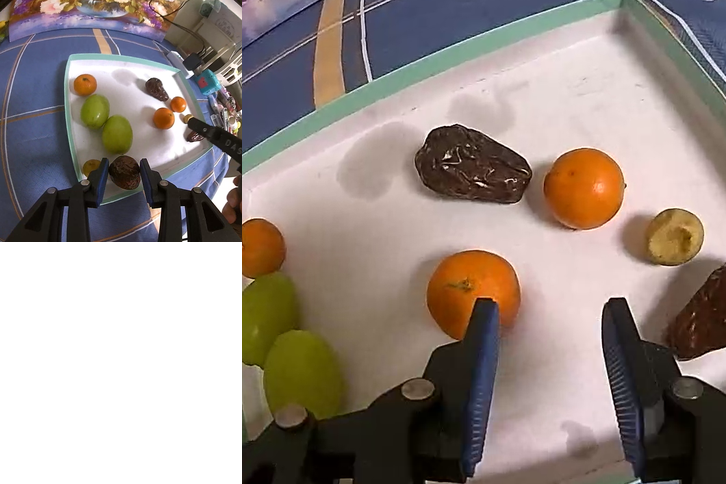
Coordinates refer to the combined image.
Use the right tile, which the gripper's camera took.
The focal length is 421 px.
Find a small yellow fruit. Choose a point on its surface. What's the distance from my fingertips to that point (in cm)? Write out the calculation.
Where the fingertips would meet: at (549, 319), depth ~ 12.9 cm
Small yellow fruit: at (675, 236), depth ~ 16.8 cm
Forward = object depth - fingertip depth = 16.8 - 12.9 = 3.9 cm
Right of the fingertips ~ 5.3 cm
Down from the fingertips ~ -2.3 cm
Distance = sqrt(forward**2 + right**2 + down**2) = sqrt(3.9**2 + 5.3**2 + (-2.3)**2) = 7.0 cm
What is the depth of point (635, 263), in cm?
18.6
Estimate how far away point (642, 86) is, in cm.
23.1
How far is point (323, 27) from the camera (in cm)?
31.7
